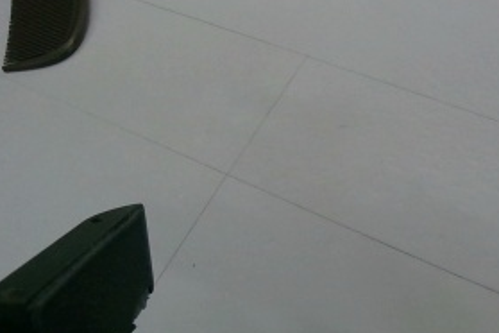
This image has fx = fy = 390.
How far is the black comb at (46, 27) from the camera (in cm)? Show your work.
True size ≈ 5.2 cm
Edges: (9, 27), (86, 27)
Apparent size = 86 − 9 = 77 px
Distance from the camera = focal length × true size / apparent size = 390 × 5.2 / 77 = 26.3 cm
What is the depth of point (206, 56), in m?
0.240
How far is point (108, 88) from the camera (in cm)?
23.0
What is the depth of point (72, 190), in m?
0.200
